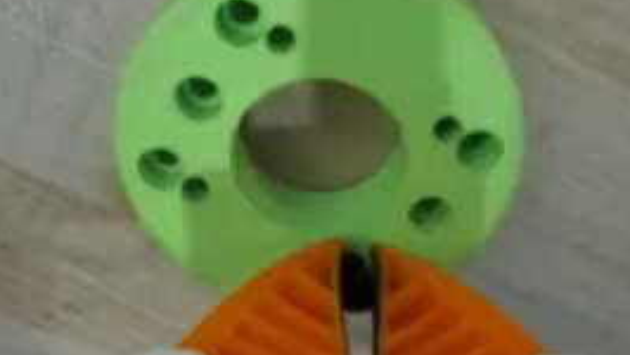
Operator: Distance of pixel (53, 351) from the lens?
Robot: roughly 9.6 inches
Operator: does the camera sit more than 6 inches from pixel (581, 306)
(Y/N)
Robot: Y
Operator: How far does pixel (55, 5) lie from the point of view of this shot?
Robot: roughly 7.6 inches
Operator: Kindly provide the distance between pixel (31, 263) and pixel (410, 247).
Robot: roughly 3.9 inches
